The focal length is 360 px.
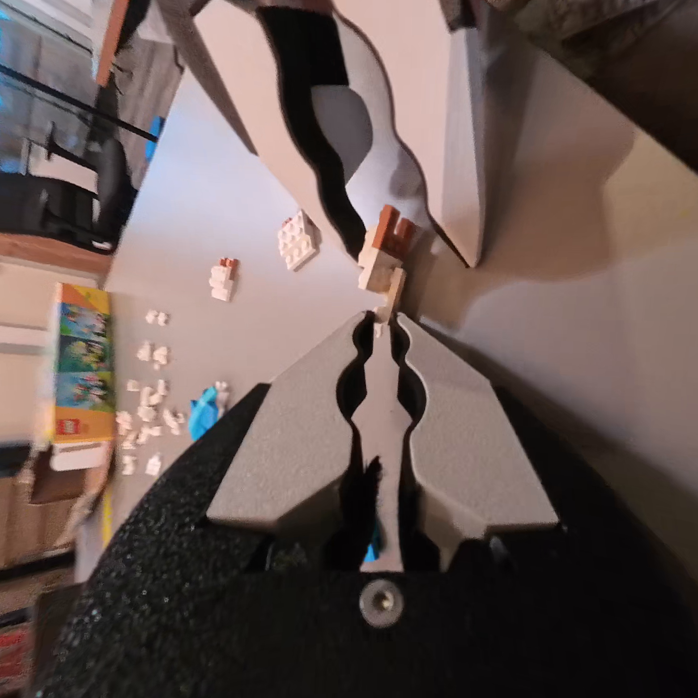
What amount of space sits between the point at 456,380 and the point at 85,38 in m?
7.41

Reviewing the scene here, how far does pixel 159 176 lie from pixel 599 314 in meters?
0.51

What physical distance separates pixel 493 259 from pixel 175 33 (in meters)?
0.13

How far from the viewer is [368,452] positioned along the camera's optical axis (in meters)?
0.16

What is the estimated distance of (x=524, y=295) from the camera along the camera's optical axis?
0.11m

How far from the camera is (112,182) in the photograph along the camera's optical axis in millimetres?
2097

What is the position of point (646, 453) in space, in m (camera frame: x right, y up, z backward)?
(0.077, -0.027, -0.086)

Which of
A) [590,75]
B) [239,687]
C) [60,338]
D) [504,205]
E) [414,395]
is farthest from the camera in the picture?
[60,338]

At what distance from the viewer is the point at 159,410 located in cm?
37.0

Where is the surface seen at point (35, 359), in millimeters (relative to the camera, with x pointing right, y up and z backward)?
(-3069, -113, -3869)

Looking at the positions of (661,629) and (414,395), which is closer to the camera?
(661,629)

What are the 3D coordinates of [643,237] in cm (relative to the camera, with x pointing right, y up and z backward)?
(8.0, 3.0, -9.1)

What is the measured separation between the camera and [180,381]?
338 mm

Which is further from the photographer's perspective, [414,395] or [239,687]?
[414,395]

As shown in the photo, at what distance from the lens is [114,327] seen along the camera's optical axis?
555 mm

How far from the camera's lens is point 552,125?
0.368ft

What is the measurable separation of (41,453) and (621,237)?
0.63 meters

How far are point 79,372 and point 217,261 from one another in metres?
0.33

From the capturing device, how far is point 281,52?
0.11m

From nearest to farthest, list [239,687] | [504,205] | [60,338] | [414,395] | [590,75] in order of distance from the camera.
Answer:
[239,687] < [414,395] < [504,205] < [590,75] < [60,338]

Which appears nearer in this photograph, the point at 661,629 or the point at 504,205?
the point at 661,629

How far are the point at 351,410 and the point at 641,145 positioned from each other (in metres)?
0.11

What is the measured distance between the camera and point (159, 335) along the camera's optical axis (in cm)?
39.5
